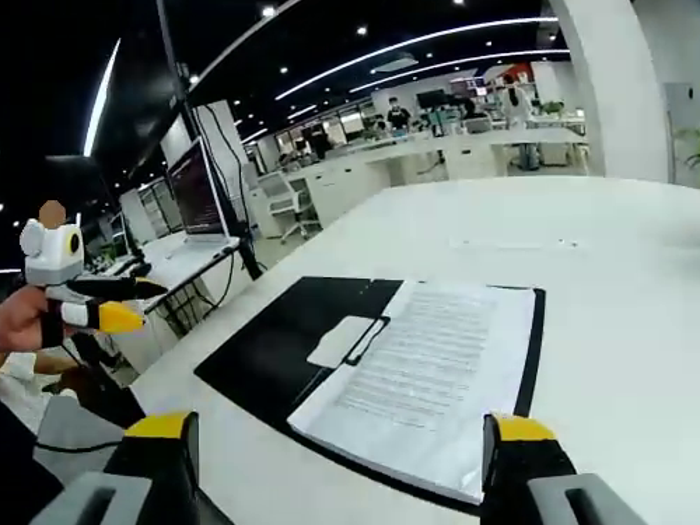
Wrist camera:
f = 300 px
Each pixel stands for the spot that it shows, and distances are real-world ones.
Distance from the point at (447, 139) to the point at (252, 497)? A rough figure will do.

About 3.22 m.

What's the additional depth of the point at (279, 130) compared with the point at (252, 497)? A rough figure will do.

I'd say 5.10 m.

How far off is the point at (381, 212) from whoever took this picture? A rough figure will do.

The point at (381, 212) sits about 0.95 m away.

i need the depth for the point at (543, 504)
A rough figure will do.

Estimated at 0.06 m.

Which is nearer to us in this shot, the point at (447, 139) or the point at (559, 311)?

The closer one is the point at (559, 311).

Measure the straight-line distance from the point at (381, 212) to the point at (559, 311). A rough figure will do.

About 0.70 m.

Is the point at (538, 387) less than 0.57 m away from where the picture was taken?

Yes

